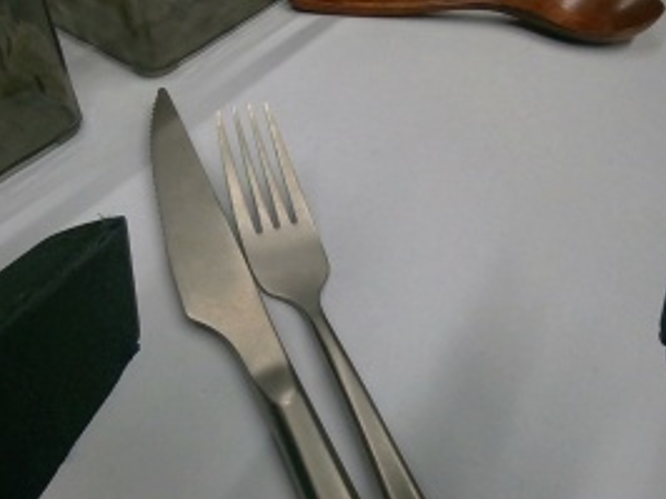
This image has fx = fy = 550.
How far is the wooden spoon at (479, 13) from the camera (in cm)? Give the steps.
Actual span: about 17.6 cm
Endpoints: (296, 9), (659, 17)
Span in pixels = sqrt((659 - 296)^2 + (17 - 9)^2) = 363 px
Depth = focal length * actual span / span in pixels = 550 * 17.6 / 363 = 26.7 cm
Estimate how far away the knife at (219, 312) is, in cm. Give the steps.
Actual span: about 1.8 cm
Endpoints: (197, 323), (258, 294)
Span in pixels = sqrt((258 - 197)^2 + (323 - 294)^2) = 68 px
Depth = focal length * actual span / span in pixels = 550 * 1.8 / 68 = 14.6 cm
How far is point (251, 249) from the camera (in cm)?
17.0
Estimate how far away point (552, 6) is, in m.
0.26
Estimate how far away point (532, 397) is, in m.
0.15
